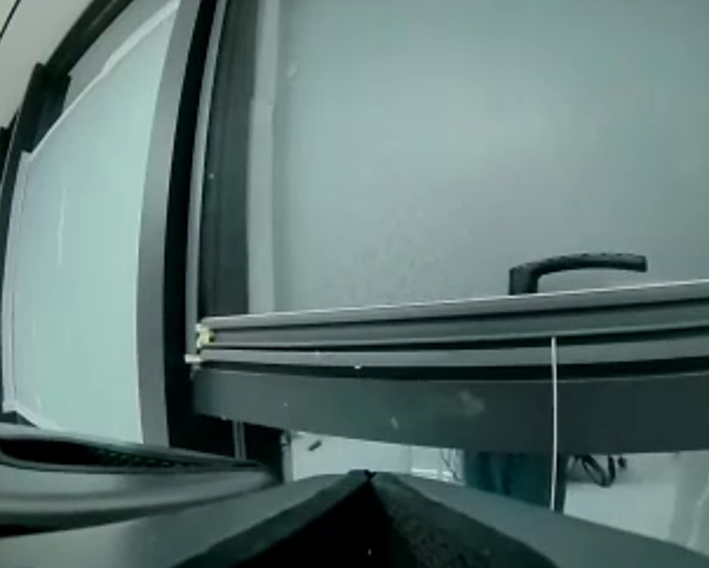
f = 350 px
(1) In this picture, how far from the camera is the spot at (379, 139)? In centimeters, please. Return JSON.
Solution: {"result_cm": 48.1}
(2) How far is the spot at (576, 142) from me, looking through this camera? In centimeters, please. Return JSON.
Solution: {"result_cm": 36.0}
(3) Which of these two is further from the camera: the spot at (177, 235), the spot at (618, 224)? Return JSON.
Solution: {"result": "spot at (177, 235)"}
(4) Depth reading at the spot at (491, 362)? In centimeters, please. Return JSON.
Solution: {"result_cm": 32.3}
(5) Does the spot at (381, 428) appear closer to the camera than the spot at (372, 144) in this picture? Return JSON.
Solution: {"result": true}
(6) What's the spatial distance between the spot at (576, 142) and the spot at (372, 144)? In centimeters, please. Return JSON.
Solution: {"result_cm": 26.8}
(7) What distance is there between the spot at (491, 362) and the spot at (381, 428)? In centimeters, please. Return JSON.
Solution: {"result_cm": 14.9}
